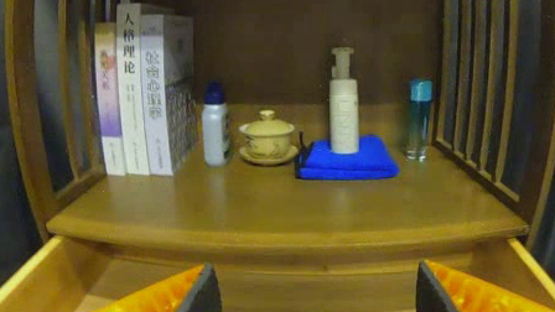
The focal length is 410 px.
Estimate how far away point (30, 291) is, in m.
0.281
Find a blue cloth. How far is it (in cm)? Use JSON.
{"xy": [328, 165], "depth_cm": 55.6}
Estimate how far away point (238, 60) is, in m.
0.679
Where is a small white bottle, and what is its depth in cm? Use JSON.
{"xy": [345, 87], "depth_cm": 61.0}
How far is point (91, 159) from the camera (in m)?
0.488
